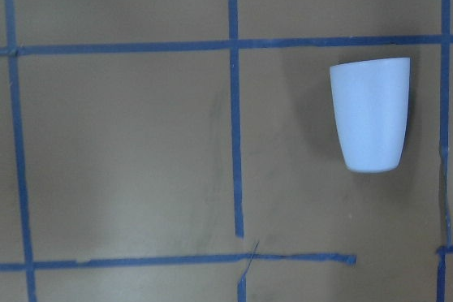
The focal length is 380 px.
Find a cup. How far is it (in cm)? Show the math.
Position in the image: (370, 89)
Opposite edges: (369, 60), (380, 171)
Span in pixels = √((380 − 369)² + (171 − 60)²) = 112 px
Real span ≈ 10.9 cm
Depth = focal length × real span / span in pixels = 380 × 10.9 / 112 = 37.0 cm
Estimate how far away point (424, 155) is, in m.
0.436
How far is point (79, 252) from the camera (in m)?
0.434
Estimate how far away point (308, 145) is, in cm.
43.0
